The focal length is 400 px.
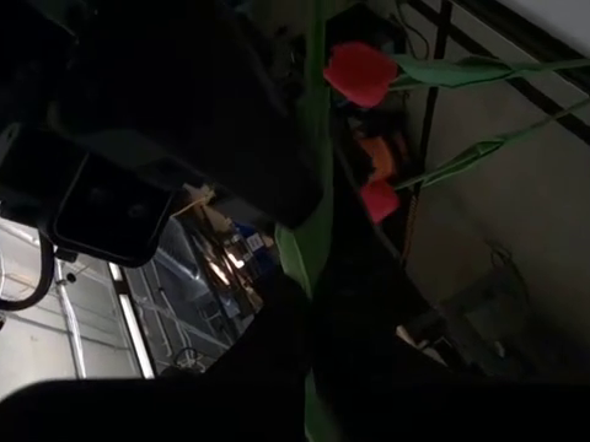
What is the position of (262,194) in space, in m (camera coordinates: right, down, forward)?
(-0.008, -0.006, 0.095)

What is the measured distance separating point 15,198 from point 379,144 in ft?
9.833

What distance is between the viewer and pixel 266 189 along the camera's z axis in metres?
0.094

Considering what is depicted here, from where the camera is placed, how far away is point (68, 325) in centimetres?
338.6

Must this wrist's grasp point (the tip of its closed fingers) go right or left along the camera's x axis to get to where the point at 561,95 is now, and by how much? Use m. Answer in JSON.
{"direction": "right", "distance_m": 1.029}

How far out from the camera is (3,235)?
3.146 metres

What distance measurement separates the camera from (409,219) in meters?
3.893

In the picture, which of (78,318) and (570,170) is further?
(78,318)

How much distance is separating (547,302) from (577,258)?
0.577 m

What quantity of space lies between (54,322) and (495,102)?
11.782 ft

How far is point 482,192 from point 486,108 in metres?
0.638

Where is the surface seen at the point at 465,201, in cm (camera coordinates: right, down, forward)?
(115.7, -13.0, 276.6)

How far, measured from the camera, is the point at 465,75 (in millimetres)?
268

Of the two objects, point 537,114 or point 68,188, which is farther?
point 537,114

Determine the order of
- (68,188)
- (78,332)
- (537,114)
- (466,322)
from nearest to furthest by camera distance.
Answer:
1. (68,188)
2. (537,114)
3. (466,322)
4. (78,332)

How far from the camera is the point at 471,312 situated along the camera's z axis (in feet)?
9.600

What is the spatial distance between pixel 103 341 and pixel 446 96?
3547 mm

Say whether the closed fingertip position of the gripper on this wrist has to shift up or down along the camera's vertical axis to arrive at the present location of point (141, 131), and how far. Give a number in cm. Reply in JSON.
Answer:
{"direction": "up", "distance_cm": 4.2}

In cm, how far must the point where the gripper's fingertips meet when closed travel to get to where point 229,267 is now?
533.4

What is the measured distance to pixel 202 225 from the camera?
5.421 m

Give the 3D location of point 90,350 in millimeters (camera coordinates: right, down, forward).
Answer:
(-1850, 1169, 3473)

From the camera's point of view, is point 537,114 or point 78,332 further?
point 78,332

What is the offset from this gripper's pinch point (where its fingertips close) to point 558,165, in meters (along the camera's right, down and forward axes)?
(1.161, -0.268, 1.698)

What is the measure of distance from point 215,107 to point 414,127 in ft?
9.710

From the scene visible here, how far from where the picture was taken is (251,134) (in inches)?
3.80

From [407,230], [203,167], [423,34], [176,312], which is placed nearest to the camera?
[203,167]

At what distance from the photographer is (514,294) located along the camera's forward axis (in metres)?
2.811
